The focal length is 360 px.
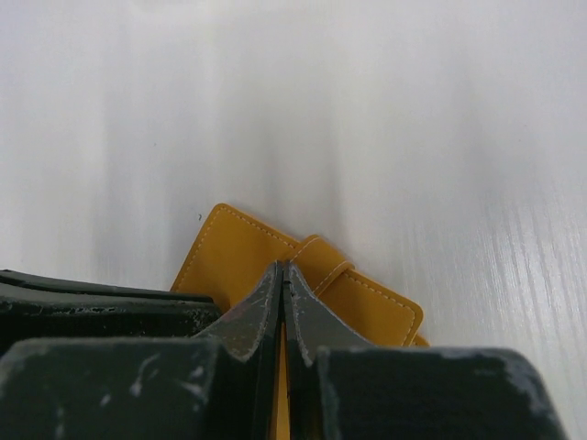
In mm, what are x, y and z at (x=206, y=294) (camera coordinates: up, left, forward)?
(-33, 39, 164)

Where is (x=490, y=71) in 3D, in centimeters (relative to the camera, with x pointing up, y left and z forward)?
(6.4, -8.3, 14.9)

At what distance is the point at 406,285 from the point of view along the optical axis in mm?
149

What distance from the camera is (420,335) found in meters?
0.144

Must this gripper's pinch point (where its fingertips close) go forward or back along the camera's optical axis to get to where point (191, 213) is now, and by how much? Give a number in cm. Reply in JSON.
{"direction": "forward", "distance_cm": 3.4}

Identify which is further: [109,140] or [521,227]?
[109,140]

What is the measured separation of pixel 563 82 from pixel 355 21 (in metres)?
0.092

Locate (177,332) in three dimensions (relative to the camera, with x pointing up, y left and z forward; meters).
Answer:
(-0.043, 0.045, 0.139)

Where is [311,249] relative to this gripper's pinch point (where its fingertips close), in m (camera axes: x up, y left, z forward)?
(0.009, -0.011, 0.006)

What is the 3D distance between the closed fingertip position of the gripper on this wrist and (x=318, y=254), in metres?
0.017

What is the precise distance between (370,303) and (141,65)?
0.180m

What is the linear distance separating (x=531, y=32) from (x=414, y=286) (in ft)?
0.378

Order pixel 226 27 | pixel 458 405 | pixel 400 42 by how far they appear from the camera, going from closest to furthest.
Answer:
pixel 458 405 → pixel 400 42 → pixel 226 27

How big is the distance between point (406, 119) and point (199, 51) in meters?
0.117

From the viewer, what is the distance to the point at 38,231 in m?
0.212

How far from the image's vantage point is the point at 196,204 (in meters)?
0.183

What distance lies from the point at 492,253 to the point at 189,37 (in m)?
0.186

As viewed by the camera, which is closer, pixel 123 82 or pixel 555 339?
pixel 555 339

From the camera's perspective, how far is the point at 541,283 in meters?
0.135

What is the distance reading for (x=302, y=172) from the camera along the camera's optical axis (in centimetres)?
16.8

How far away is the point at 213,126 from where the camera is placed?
0.185m

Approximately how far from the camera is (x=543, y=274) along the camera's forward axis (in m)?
0.135

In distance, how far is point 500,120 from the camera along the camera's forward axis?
0.146 meters

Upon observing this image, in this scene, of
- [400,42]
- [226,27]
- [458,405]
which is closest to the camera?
[458,405]

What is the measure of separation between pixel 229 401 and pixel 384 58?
16.5 cm

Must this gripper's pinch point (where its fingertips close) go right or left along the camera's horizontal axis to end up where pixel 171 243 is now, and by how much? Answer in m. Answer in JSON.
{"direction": "left", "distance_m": 0.059}
